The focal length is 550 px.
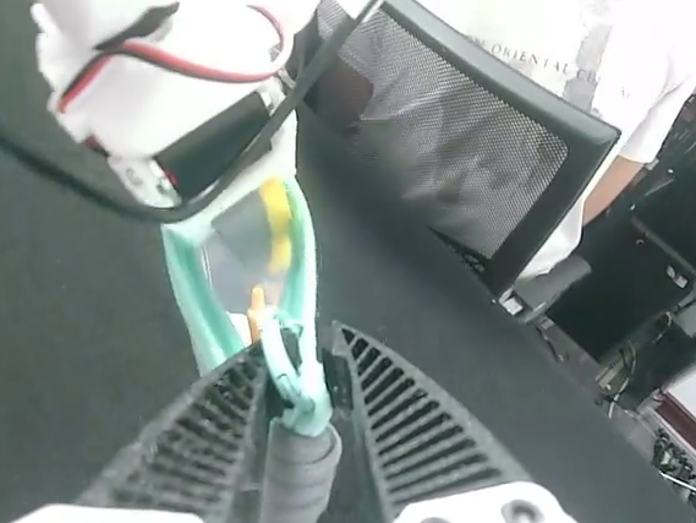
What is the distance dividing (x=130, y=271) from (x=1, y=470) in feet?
0.51

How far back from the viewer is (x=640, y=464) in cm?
47.0

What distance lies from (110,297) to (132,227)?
0.236 feet

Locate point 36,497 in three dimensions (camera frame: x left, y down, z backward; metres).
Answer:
(0.160, 0.121, -0.287)

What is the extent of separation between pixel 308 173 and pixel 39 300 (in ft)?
0.95

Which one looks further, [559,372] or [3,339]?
[559,372]

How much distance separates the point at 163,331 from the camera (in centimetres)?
38.0

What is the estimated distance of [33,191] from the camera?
0.42 meters

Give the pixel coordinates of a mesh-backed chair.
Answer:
(458,146)

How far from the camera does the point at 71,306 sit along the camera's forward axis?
36.7cm

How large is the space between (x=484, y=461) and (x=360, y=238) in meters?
0.45

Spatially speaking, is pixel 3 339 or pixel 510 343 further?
pixel 510 343

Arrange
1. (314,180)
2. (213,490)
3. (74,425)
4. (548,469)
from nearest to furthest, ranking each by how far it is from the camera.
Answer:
1. (213,490)
2. (74,425)
3. (548,469)
4. (314,180)

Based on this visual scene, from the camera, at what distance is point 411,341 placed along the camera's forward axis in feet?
1.53

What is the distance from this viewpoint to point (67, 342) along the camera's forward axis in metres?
0.35

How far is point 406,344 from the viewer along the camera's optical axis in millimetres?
461

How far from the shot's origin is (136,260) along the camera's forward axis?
0.41 m

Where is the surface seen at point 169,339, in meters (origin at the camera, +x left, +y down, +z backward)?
(0.121, 0.053, -0.378)
